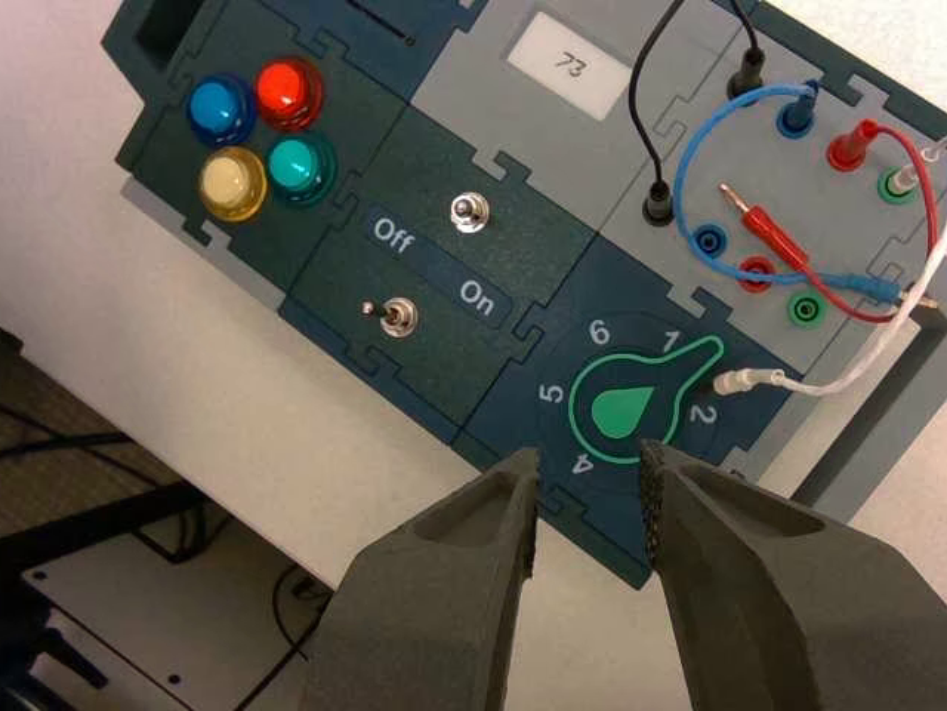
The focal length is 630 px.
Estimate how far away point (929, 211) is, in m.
0.219
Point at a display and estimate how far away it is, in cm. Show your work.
Pixel: (574, 65)
Edges: (523, 36), (619, 98)
Apparent size = √((619 − 523)² + (98 − 36)²) = 114 px
Actual size ≈ 4.8 cm
Depth = focal length × actual size ÷ apparent size = 630 × 4.8 ÷ 114 = 26.5 cm
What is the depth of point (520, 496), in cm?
10.5
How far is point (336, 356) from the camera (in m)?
0.279
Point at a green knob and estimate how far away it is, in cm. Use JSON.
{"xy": [641, 400], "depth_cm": 23.7}
